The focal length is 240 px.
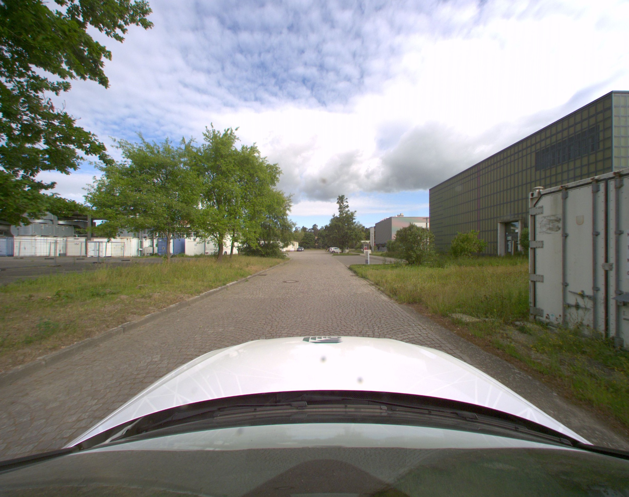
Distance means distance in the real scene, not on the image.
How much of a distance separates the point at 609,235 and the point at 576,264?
639mm

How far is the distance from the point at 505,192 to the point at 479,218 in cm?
403

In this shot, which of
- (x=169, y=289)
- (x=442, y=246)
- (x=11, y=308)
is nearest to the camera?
(x=11, y=308)

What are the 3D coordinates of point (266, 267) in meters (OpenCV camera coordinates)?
(-3.91, 1.46, 17.44)

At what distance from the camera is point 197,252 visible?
35.4 meters

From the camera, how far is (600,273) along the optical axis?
3.45 m

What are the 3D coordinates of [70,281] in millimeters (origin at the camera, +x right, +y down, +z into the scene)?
(-9271, 1282, 8770)

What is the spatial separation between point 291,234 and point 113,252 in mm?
27492

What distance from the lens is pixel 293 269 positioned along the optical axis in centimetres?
1717

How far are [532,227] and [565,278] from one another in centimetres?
112

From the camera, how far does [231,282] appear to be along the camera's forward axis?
10.3 m

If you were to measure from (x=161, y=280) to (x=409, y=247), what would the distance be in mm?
14881

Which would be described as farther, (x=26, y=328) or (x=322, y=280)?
(x=322, y=280)

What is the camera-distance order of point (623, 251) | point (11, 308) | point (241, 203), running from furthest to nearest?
1. point (241, 203)
2. point (11, 308)
3. point (623, 251)

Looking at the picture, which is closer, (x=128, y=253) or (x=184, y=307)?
(x=184, y=307)

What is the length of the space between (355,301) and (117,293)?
21.9ft

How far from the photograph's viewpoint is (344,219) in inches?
2261

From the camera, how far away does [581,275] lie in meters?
3.75

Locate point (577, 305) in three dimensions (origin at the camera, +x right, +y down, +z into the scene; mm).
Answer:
(4075, 902, 3712)

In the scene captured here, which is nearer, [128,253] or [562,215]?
[562,215]

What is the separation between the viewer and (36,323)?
4.25 metres

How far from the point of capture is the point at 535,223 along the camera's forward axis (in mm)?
4533

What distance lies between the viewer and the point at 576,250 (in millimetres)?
3817
